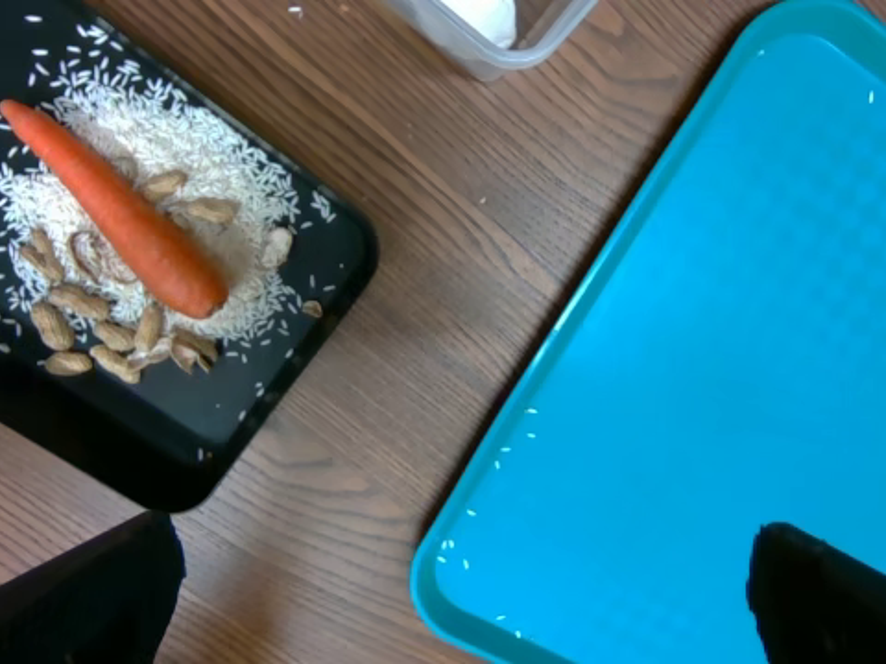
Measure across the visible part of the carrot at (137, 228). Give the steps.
Physical size ≈ 13.0 cm
Endpoints: (27, 107), (213, 312)
Size in pixels = √((213 − 27)² + (312 − 107)²) = 277 px
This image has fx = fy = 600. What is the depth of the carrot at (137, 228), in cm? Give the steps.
Depth = focal length × physical size / size in pixels = 600 × 13.0 / 277 = 28.2 cm
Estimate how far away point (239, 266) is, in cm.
30.9
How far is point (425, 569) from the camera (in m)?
0.352
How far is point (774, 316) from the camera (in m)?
0.344
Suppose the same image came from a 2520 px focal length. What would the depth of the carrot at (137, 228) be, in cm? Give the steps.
Depth = focal length × physical size / size in pixels = 2520 × 13.0 / 277 = 118.3 cm
